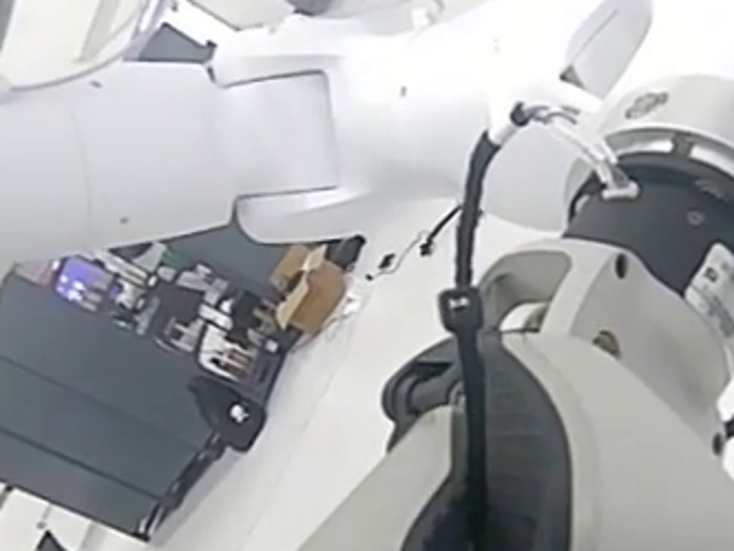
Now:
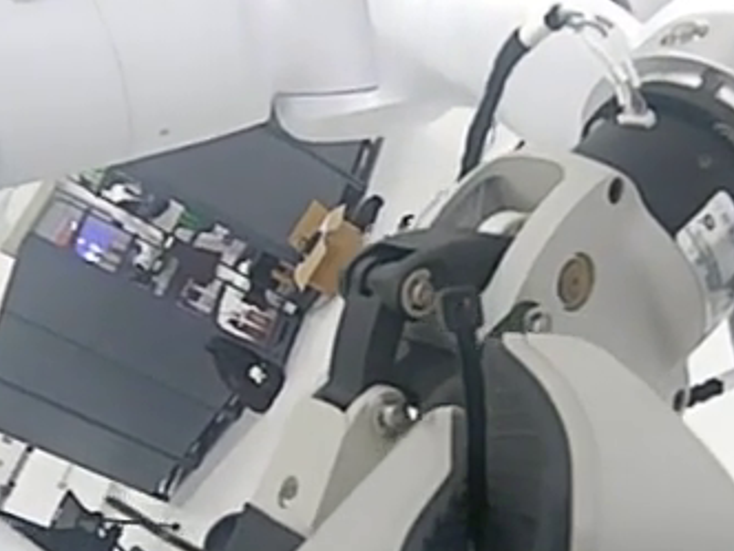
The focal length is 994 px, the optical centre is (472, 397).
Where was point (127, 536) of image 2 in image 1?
out of view
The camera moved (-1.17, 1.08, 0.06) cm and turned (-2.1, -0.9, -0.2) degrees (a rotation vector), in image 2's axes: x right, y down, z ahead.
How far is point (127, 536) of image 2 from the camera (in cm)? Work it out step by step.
Same point in image 1: out of view, so can't triangulate
Depth by eye ≈ 540.1 cm
